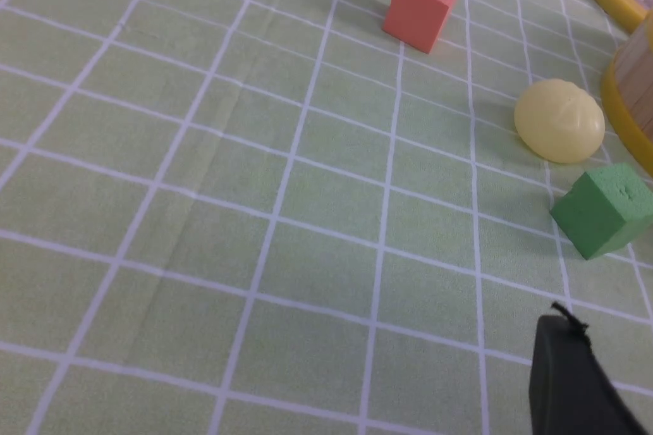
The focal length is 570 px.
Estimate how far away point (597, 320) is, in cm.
27.4
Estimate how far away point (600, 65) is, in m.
0.467
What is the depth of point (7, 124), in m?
0.222
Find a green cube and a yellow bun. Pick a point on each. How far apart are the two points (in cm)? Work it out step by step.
Green cube: pixel (607, 209), depth ≈ 28.3 cm
Yellow bun: pixel (557, 111), depth ≈ 32.8 cm
Offset in the image plane ≈ 5.8 cm
Depth offset = 32.8 - 28.3 = 4.5 cm
Straight-line distance = √(offset in the image plane² + depth offset²) = √(5.8² + 4.5²) = 7.3 cm
